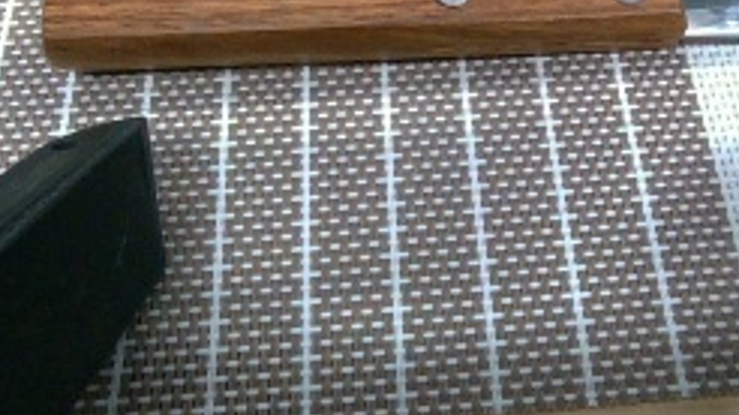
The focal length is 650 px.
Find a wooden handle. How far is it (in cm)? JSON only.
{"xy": [166, 13], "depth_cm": 9.7}
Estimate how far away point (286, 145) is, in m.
0.101
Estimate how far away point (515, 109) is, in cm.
10.4
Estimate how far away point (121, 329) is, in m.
0.075
